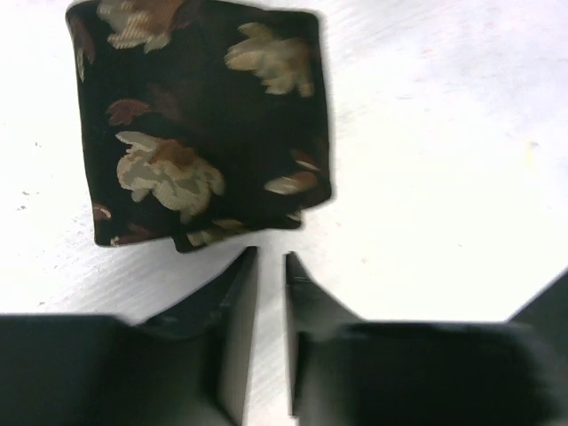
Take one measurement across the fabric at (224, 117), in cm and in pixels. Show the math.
Physical size ≈ 8.2 cm
Endpoints: (82, 131), (327, 107)
Size in the image = sqrt((327 - 82)^2 + (131 - 107)^2) = 246 px
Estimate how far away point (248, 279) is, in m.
0.108
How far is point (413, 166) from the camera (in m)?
0.202
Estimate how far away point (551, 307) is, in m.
0.265
